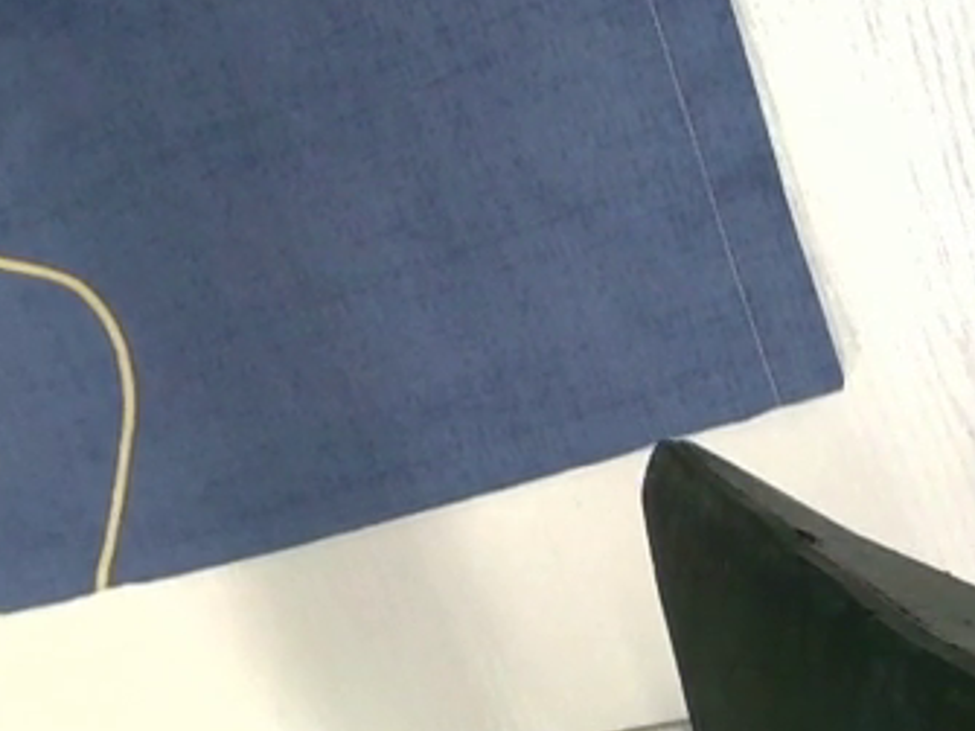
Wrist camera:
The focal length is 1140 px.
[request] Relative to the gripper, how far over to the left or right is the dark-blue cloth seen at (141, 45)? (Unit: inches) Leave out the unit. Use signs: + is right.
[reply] -2.2
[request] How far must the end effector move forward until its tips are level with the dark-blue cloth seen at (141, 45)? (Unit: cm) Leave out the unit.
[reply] 21.5
